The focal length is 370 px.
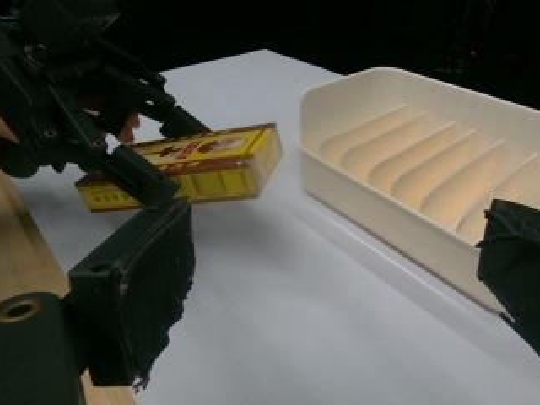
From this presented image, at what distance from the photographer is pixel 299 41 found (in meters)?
1.61

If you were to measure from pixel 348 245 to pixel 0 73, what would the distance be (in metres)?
0.24

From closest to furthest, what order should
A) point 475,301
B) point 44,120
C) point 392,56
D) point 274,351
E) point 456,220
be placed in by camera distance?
point 44,120
point 274,351
point 475,301
point 456,220
point 392,56

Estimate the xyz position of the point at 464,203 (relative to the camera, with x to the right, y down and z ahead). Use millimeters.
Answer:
(160, 1, 288)

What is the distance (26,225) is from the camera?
32.8cm

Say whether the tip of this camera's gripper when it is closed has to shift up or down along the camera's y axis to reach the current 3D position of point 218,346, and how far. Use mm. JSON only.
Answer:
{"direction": "down", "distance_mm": 82}

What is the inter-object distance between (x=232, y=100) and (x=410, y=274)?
37.9cm

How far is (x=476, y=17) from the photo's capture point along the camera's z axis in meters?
1.83

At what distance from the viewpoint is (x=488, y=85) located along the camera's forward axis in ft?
6.30

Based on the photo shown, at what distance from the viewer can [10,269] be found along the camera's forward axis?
288mm

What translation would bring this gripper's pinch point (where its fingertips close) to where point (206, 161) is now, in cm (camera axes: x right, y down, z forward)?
(-5.3, -3.0, 10.0)

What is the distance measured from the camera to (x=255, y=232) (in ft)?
1.02

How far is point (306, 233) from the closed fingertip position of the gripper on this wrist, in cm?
19.8

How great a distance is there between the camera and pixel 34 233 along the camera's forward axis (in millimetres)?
319

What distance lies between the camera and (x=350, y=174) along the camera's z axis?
0.30 metres

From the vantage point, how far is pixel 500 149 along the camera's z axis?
0.976 feet

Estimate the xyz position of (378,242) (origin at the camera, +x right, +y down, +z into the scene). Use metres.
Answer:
(0.090, 0.033, 0.296)

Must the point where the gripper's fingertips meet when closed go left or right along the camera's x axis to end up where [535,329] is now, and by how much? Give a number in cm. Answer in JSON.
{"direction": "right", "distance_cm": 3.7}

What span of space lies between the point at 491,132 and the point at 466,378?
21.2 centimetres

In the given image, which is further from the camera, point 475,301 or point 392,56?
point 392,56

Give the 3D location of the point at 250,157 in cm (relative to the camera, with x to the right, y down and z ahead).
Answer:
(-1.0, -2.4, 20.2)

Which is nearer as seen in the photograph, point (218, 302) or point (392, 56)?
point (218, 302)

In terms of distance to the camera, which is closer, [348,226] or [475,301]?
[475,301]

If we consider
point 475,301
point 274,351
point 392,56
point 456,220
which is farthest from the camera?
point 392,56

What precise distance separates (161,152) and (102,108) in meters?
0.06

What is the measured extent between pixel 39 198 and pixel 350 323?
0.30m

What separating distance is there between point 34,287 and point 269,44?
149.3 centimetres
